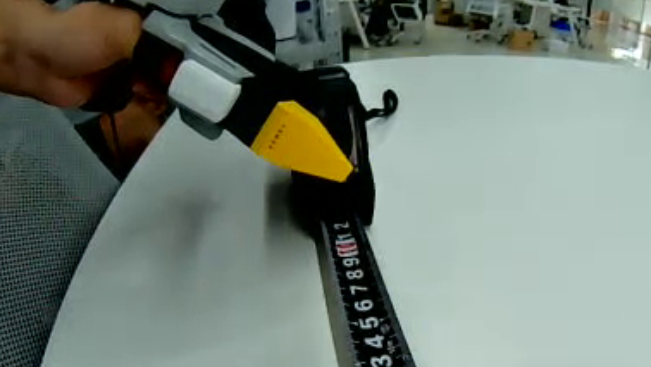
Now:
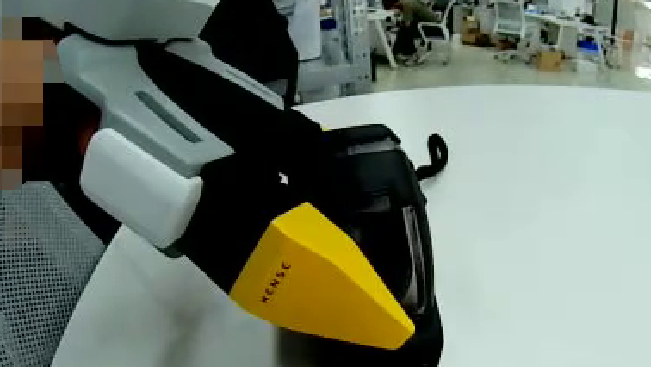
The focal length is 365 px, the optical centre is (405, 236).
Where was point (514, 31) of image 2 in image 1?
[486, 12]
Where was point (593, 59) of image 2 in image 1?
[566, 39]
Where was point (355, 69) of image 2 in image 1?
[327, 47]
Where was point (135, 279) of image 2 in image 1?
[151, 198]
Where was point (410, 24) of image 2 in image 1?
[383, 5]
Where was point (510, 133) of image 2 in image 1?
[454, 89]
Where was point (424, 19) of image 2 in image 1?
[397, 0]
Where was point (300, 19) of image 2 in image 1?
[277, 2]
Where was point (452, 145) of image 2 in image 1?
[404, 100]
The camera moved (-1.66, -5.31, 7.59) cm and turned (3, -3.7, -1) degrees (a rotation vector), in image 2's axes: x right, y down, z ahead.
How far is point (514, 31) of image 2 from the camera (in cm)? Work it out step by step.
In image 1: (486, 12)
Lens distortion: too large to triangulate
Depth by eye ~ 401.1 cm
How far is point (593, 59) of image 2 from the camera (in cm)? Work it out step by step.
In image 1: (566, 39)
Lens distortion: too large to triangulate
Depth by eye ~ 381.9 cm
